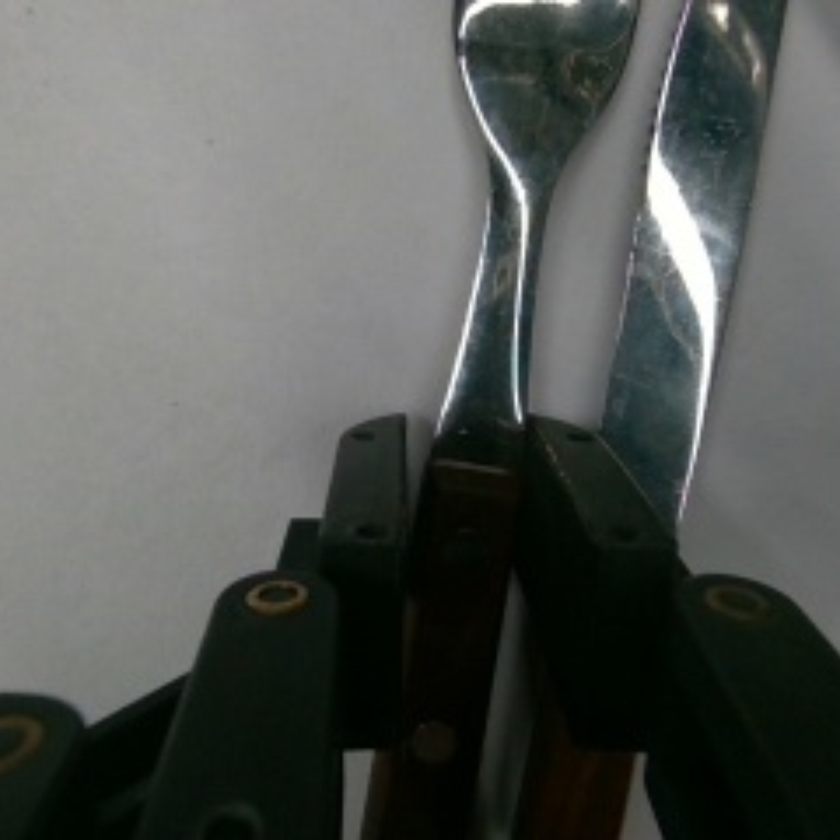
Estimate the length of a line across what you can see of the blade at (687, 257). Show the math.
Physical size ~ 1.4 cm
Opposite edges: (635, 247), (738, 267)
Size in pixels = sqrt((738 - 635)**2 + (267 - 247)**2) = 105 px
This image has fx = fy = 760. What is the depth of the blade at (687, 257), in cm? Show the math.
Depth = focal length * physical size / size in pixels = 760 * 1.4 / 105 = 10.1 cm
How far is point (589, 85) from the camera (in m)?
0.099
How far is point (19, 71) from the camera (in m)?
0.100
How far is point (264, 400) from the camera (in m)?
0.105
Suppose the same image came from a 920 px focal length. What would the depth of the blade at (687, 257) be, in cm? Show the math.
Depth = focal length * physical size / size in pixels = 920 * 1.4 / 105 = 12.3 cm
